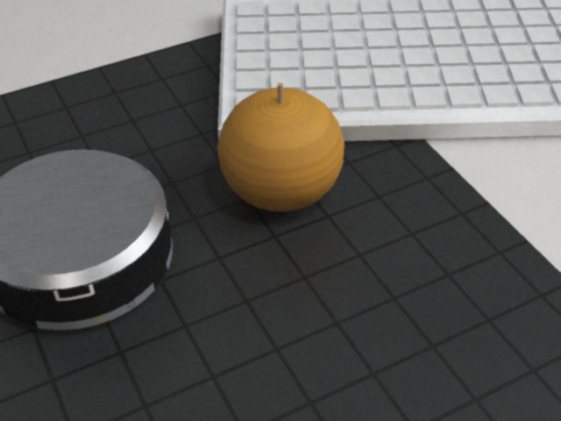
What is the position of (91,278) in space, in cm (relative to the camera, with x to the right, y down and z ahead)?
(-7.5, 2.7, 32.2)

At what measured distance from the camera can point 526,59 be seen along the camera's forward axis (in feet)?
1.492

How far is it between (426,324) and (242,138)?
114 millimetres

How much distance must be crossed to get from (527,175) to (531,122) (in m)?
0.032

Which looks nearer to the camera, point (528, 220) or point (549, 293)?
point (549, 293)

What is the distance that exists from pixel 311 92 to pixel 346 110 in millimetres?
23

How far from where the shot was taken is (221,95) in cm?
44.0

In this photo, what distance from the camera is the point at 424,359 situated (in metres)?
0.331

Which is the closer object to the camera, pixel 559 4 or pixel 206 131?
pixel 206 131

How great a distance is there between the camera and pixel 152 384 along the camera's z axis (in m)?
0.324

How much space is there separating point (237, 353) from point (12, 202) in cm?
11.8

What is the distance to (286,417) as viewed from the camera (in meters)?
0.312

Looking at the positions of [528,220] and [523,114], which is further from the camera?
[523,114]

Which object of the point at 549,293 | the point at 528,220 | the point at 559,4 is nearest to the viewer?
the point at 549,293

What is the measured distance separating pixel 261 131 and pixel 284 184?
2.6 centimetres

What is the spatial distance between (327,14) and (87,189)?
0.213 m

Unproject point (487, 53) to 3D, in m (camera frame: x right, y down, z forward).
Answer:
(0.118, -0.089, 0.459)

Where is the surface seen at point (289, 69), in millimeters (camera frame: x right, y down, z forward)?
(5, -79, 453)

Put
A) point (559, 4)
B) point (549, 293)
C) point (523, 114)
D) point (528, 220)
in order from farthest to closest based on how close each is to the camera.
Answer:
point (559, 4) > point (523, 114) > point (528, 220) > point (549, 293)

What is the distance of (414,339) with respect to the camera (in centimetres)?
33.8

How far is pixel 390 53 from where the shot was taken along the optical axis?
461mm

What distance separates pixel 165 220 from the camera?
0.349 meters

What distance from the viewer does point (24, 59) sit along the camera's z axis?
49.1cm
